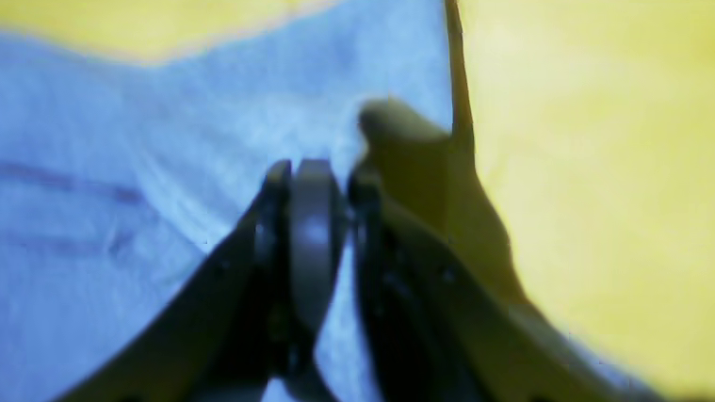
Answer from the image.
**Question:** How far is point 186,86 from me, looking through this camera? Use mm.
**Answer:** 232

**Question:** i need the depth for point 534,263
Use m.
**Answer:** 0.194

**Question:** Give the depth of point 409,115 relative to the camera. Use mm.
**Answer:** 197

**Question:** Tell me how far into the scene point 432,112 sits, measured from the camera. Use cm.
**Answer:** 20.0

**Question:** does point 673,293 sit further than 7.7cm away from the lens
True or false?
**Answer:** True.

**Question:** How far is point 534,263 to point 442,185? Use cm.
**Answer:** 4.5

